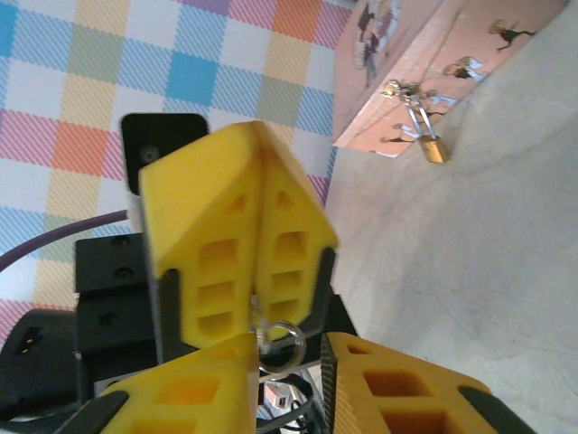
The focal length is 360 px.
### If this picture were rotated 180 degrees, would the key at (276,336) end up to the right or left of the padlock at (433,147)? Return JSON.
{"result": "right"}

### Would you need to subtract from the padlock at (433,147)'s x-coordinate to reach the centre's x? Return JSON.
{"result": "yes"}

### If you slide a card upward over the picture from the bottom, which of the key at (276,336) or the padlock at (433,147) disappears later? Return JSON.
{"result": "the padlock"}

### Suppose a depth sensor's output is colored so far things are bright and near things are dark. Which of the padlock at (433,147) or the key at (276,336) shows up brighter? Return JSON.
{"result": "the padlock"}

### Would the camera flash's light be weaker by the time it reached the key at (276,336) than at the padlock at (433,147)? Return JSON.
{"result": "no"}

